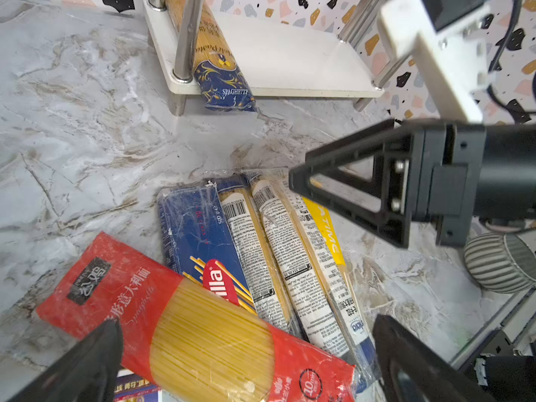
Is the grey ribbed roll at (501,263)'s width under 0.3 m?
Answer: yes
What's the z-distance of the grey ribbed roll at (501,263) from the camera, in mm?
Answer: approx. 436 mm
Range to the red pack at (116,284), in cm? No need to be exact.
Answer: approx. 24 cm
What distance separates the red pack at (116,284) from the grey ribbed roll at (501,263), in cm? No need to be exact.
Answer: approx. 59 cm
